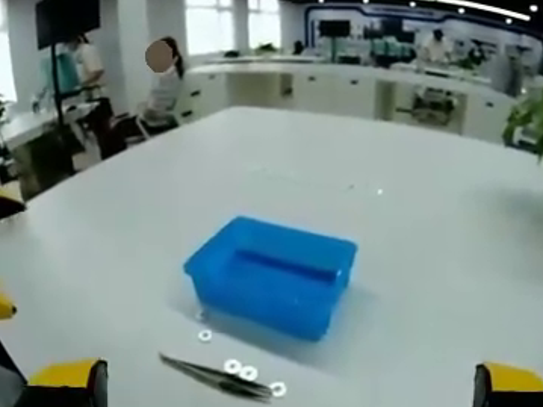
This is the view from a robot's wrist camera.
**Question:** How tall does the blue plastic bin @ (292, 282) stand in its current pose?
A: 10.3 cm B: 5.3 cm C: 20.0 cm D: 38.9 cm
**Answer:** B

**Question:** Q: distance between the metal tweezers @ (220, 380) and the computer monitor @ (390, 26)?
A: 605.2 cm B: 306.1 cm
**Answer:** A

